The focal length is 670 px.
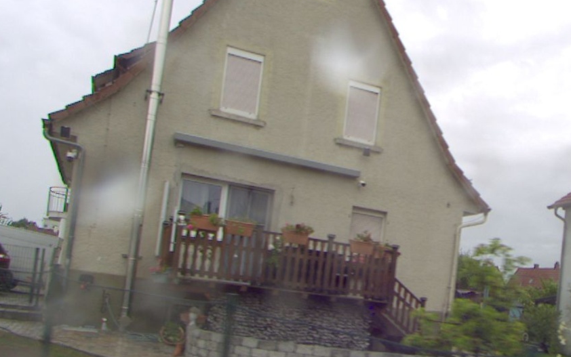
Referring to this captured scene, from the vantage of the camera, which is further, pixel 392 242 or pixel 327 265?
pixel 392 242

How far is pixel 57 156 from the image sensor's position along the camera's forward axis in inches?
665

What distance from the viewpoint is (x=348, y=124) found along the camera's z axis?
15495mm

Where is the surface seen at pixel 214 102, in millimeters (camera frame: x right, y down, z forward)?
(-1391, -1476, 14772)

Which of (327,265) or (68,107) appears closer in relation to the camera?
(327,265)

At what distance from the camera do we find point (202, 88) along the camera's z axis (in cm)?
1473

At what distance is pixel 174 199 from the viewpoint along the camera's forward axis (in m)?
14.3

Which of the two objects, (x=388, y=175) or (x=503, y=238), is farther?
(x=388, y=175)

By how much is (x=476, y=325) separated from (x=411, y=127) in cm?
1038

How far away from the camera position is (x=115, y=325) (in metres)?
13.6

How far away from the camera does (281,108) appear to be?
1510 centimetres

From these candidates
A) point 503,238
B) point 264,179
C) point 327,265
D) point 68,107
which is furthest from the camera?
point 264,179

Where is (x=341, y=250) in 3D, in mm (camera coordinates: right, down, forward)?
(1243, 1543, 15014)

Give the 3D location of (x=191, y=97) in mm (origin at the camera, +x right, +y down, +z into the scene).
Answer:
(-1828, -1541, 14656)

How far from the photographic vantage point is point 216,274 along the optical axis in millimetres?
14316

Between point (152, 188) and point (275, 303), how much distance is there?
3715 mm

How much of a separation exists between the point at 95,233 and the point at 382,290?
5.65 meters

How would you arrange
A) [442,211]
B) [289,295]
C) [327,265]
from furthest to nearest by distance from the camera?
[442,211] → [289,295] → [327,265]

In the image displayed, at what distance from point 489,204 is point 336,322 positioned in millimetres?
5617

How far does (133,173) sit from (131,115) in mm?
1096

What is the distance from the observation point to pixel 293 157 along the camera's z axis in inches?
584

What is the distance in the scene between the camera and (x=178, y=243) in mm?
11513

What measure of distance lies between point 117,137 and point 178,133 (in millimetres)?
1121
